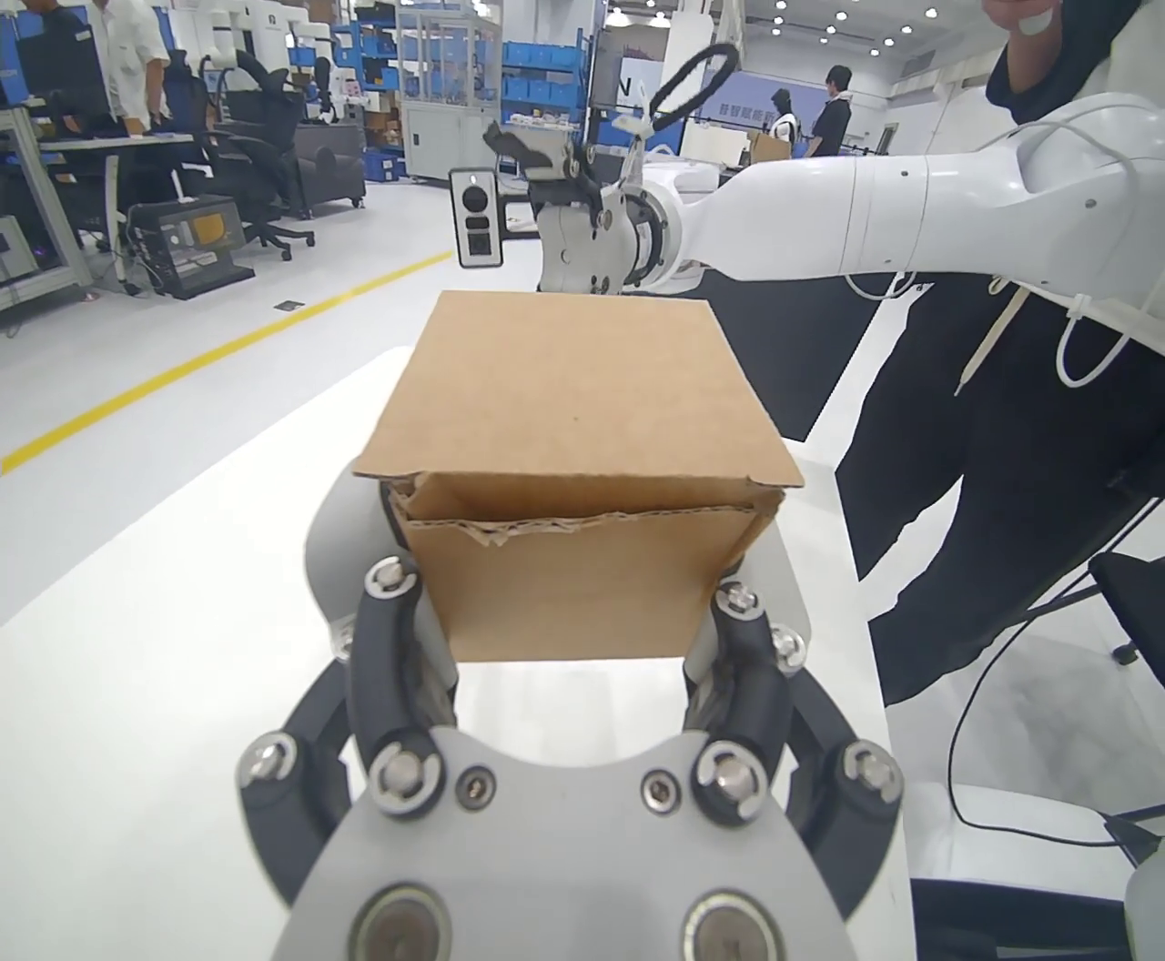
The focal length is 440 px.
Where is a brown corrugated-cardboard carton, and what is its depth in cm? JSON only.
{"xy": [576, 459], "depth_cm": 8.1}
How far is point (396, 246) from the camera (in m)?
3.152
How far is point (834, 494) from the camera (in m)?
0.458
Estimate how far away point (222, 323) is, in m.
1.996
